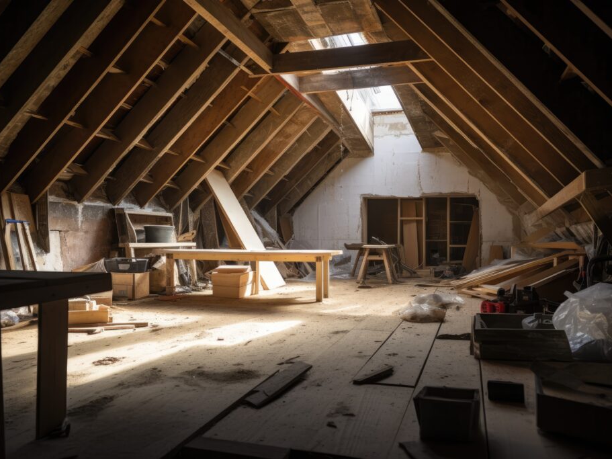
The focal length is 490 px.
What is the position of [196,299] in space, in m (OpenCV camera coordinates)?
(-1.38, 0.88, 6.14)

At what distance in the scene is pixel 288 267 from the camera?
971cm

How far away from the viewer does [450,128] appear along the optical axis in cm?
759

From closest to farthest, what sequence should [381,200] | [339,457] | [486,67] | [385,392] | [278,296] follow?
[339,457]
[385,392]
[486,67]
[278,296]
[381,200]

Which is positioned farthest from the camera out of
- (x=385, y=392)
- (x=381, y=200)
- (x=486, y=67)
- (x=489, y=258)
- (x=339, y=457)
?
(x=381, y=200)

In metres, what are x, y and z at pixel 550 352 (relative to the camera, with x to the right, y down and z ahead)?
(1.39, 0.70, 2.77)

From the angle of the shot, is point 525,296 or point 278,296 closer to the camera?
point 525,296

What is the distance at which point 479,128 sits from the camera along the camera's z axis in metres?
5.13

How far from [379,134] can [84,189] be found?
6.49 meters

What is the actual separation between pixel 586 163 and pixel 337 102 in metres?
4.45

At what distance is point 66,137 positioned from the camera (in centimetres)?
562

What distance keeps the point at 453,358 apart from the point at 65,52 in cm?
401

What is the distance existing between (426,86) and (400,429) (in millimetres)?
5126

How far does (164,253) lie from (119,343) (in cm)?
320

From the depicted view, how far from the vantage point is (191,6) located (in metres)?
4.18

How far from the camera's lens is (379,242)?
925 centimetres

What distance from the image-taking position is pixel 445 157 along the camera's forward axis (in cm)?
1044

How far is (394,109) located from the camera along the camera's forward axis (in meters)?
10.6

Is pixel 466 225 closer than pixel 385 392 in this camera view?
No

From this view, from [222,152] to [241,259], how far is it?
232 cm

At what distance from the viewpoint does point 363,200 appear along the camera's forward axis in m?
11.0

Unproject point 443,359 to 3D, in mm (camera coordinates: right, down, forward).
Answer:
(861, 815, 3040)
